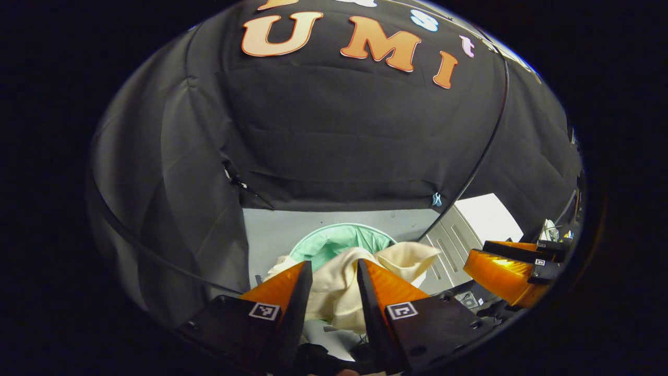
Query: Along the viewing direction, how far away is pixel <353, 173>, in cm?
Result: About 87 cm.
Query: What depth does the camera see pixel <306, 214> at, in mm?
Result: Around 1073 mm.
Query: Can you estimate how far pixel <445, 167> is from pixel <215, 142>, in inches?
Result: It's about 48 in.
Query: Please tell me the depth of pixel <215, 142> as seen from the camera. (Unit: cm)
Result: 62 cm, roughly.
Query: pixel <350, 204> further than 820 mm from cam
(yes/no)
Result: yes
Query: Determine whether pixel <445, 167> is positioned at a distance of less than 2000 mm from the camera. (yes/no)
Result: yes
